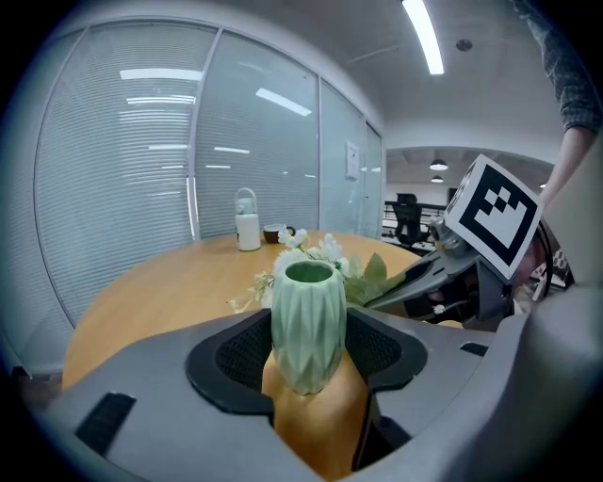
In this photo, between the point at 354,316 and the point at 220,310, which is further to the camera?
the point at 220,310

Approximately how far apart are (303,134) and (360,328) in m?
1.41

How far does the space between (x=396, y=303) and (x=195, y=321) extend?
0.27 metres

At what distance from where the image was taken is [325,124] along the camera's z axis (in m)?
1.23

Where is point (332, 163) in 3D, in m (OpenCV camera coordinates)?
(0.280, -0.827, 1.402)

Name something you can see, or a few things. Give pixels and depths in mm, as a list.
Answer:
- green vase [306,320]: 70 mm

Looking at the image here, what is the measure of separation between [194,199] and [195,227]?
0.528 ft

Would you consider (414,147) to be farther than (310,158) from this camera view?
Yes

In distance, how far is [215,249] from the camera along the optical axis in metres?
0.50

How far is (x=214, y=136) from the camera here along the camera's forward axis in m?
0.65

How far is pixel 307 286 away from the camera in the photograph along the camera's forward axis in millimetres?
73

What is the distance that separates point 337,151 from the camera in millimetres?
1433

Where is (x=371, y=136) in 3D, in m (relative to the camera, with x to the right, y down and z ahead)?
(1.130, -1.785, 2.004)

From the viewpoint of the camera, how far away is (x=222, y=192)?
2.530 feet

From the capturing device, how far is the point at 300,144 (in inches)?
42.58

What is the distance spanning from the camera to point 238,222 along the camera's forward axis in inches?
17.86

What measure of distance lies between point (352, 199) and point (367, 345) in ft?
6.44

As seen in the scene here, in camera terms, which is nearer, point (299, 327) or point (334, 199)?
point (299, 327)
